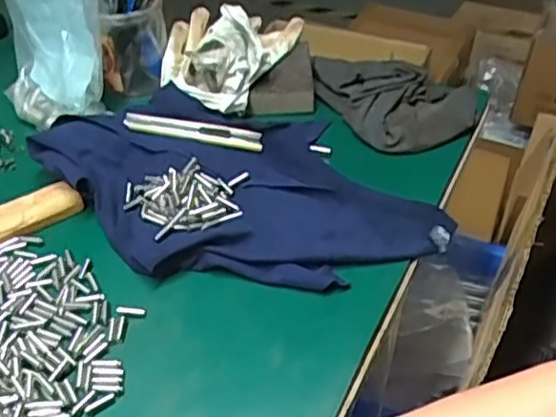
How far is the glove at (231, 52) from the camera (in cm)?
67.7
